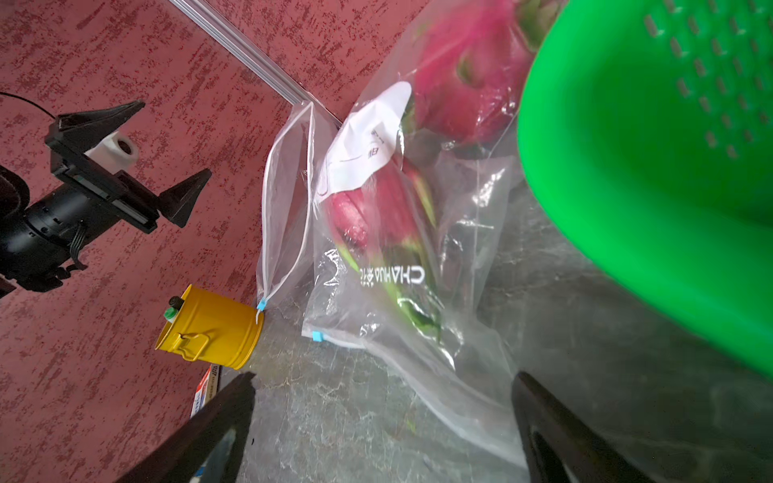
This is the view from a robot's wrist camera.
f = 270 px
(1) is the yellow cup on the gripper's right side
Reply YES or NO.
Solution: NO.
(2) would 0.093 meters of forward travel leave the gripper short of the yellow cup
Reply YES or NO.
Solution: YES.
